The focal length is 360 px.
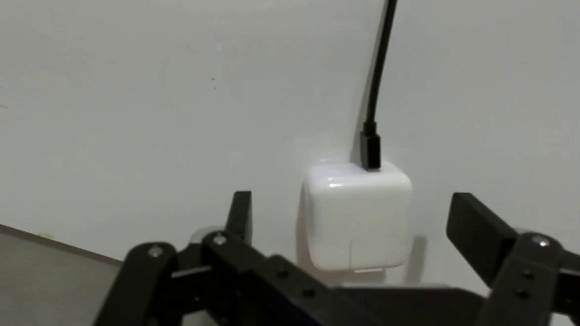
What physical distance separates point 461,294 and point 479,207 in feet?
0.19

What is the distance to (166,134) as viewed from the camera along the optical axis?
170 mm

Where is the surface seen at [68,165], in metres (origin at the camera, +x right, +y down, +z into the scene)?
(-0.105, 0.001, 0.171)

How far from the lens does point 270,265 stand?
0.09m

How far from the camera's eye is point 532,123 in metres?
0.18

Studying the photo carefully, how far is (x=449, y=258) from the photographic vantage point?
0.20 m

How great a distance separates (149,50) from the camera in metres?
0.16

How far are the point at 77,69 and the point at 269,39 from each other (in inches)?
3.33

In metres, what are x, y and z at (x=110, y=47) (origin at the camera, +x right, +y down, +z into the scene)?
(-0.077, -0.050, 0.156)

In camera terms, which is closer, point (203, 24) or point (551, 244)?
point (551, 244)

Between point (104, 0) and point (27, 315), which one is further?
point (27, 315)

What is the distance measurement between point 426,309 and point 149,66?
142 millimetres

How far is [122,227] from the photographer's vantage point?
0.602 feet

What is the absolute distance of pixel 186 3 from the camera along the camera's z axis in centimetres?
15.2

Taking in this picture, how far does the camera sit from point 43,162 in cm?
17.0

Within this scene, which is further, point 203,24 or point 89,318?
point 89,318

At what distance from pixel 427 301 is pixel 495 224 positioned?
5.5 cm

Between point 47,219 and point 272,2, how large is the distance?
15.1 cm

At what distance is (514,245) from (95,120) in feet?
0.57

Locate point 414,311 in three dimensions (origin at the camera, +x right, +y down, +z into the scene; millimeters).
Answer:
(30, 36, 88)

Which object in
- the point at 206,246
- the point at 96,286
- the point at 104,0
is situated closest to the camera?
the point at 206,246

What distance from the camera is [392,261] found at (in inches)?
6.61

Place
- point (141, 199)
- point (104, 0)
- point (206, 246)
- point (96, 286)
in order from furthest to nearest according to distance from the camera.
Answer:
point (96, 286)
point (141, 199)
point (104, 0)
point (206, 246)
